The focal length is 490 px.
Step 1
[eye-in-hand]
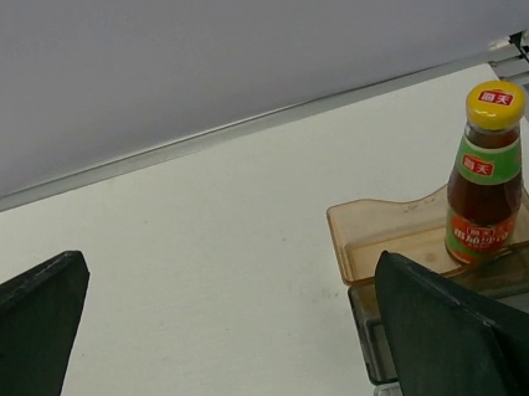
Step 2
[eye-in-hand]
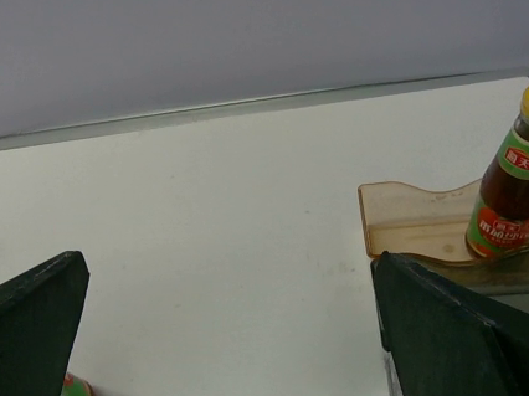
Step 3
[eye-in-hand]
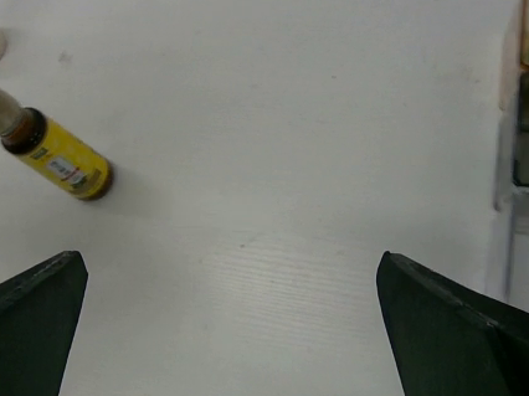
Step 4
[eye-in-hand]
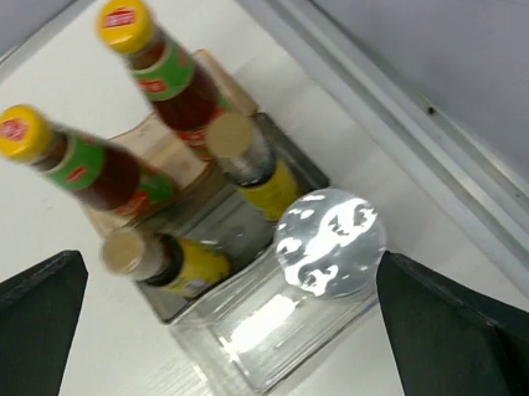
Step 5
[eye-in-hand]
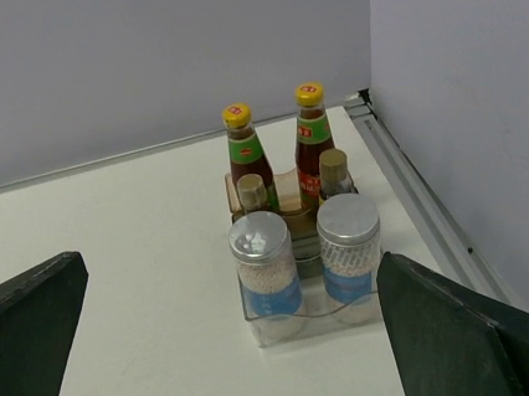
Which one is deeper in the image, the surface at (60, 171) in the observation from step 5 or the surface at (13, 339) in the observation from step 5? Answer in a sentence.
My answer is the surface at (60, 171) in the observation from step 5.

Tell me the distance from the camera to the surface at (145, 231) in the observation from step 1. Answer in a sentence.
The surface at (145, 231) in the observation from step 1 sits about 57.9 centimeters away.

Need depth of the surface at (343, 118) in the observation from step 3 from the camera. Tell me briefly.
Estimated at 40.3 centimeters.

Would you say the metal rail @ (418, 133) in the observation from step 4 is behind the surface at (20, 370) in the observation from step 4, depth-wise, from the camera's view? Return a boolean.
true

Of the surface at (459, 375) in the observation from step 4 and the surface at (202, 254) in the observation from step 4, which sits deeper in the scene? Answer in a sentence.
My answer is the surface at (202, 254) in the observation from step 4.

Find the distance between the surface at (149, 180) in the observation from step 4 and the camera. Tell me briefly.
Maybe 37.3 centimeters.

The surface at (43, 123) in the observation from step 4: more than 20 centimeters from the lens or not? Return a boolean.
true

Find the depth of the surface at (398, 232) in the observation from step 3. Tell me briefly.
About 36.7 centimeters.

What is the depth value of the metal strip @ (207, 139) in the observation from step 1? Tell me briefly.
Looks like 65.0 centimeters.

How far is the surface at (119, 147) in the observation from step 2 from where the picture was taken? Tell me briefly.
64.9 centimeters or so.

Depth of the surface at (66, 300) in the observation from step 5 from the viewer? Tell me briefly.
It's 13.1 centimeters away.

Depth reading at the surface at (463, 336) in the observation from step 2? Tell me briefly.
Depth: 9.5 centimeters.

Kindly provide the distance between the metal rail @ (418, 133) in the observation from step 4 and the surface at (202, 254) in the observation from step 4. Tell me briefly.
About 21.9 centimeters, straight-line.

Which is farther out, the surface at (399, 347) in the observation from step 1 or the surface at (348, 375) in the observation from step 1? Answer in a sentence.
The surface at (348, 375) in the observation from step 1 lies farther out.

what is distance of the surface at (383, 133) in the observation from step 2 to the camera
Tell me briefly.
58.7 centimeters from the camera.

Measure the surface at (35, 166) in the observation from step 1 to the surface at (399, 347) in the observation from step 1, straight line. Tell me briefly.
About 66.6 centimeters apart.

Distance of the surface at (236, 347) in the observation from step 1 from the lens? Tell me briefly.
Depth: 46.4 centimeters.

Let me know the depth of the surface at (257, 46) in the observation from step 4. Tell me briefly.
Its depth is about 46.3 centimeters.

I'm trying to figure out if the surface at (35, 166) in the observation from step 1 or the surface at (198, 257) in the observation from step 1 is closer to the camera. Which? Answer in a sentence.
The surface at (198, 257) in the observation from step 1 is closer.

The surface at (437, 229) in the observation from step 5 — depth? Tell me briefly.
That's 65.4 centimeters.

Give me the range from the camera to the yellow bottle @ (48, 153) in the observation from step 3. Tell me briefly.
I'd estimate 33.8 centimeters.

